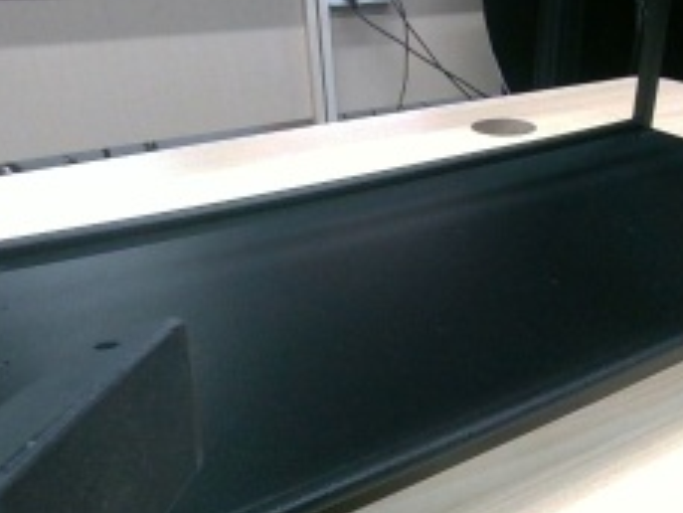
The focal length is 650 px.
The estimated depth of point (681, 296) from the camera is 20.3 cm.
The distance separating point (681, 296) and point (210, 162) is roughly 27.5 cm.
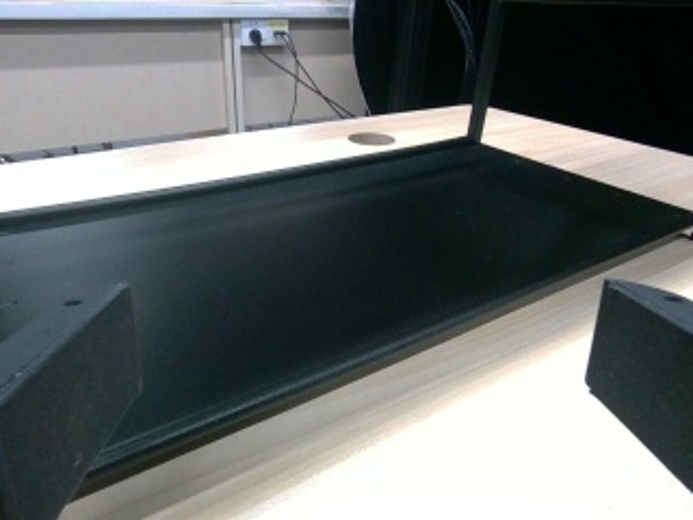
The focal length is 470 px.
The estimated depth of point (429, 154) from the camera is 37.6 cm.
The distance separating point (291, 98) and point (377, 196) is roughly 136.5 cm.
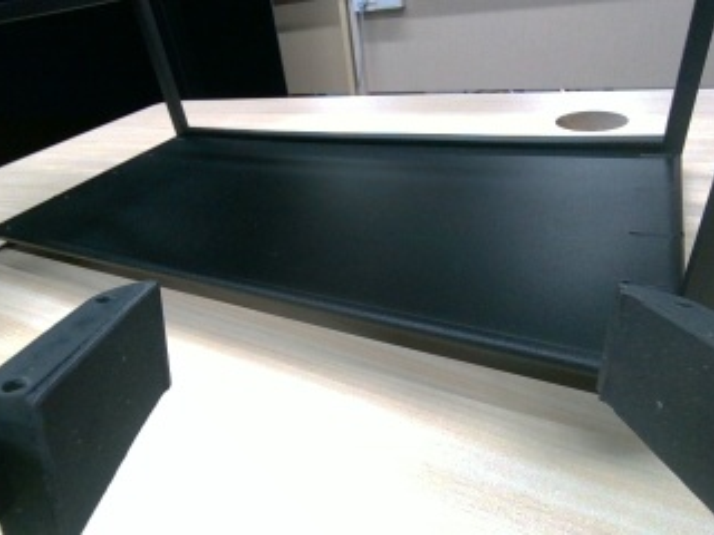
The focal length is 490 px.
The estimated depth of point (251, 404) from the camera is 16.0 cm.
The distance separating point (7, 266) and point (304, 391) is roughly 20.7 cm.
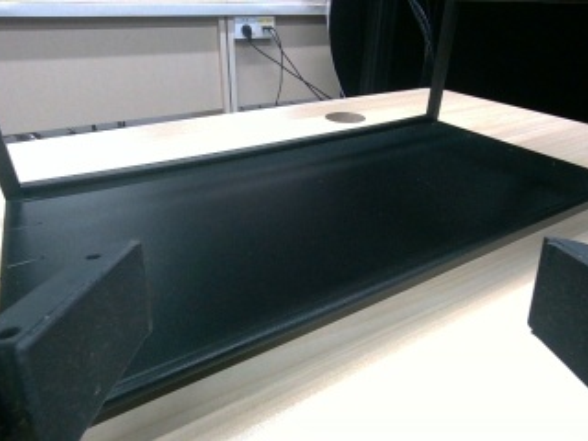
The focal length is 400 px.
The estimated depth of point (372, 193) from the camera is 25.1 cm.
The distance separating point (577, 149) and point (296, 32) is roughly 135.7 cm.
